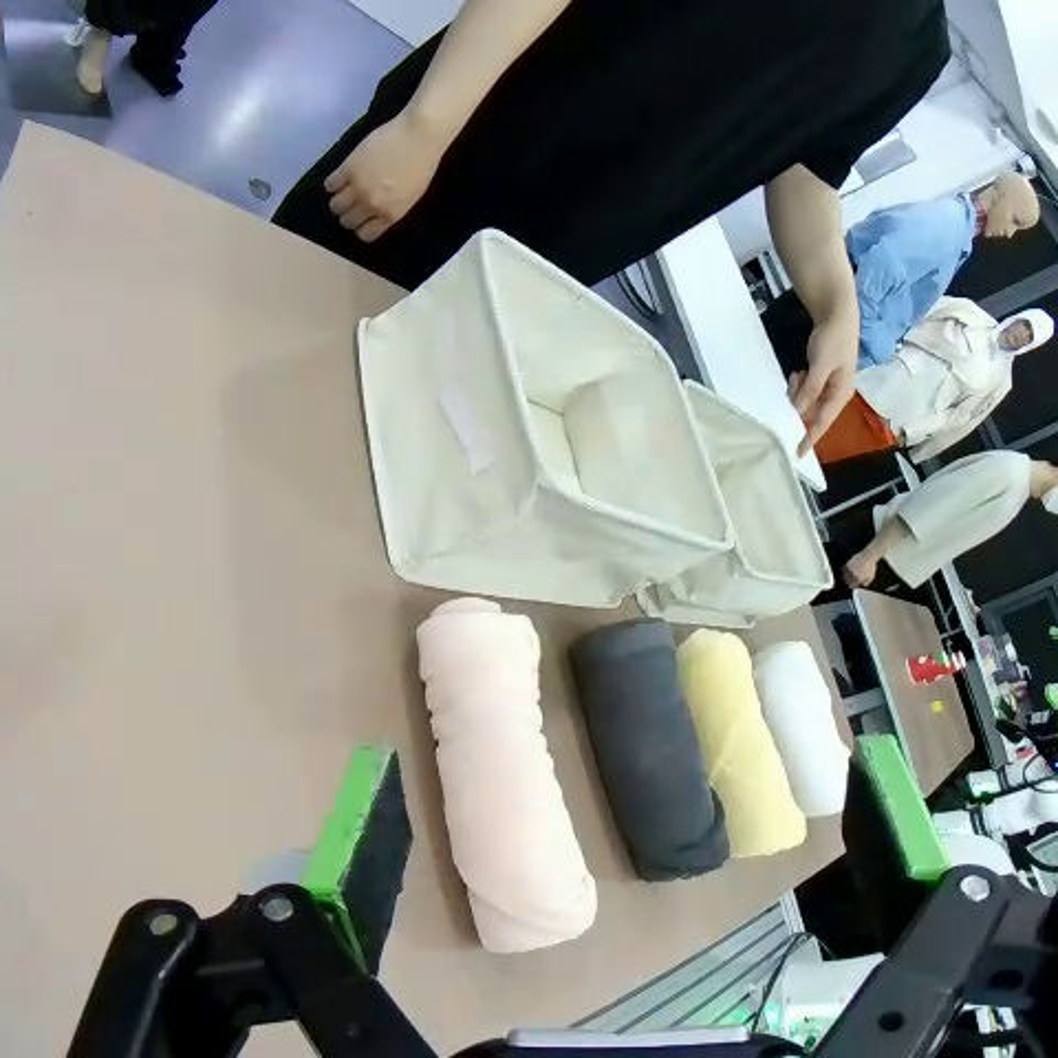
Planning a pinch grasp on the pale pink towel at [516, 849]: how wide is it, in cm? 6.5
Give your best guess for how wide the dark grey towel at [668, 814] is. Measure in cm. 7.8
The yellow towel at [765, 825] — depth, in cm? 69.4
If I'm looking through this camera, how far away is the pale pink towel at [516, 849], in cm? 41.9
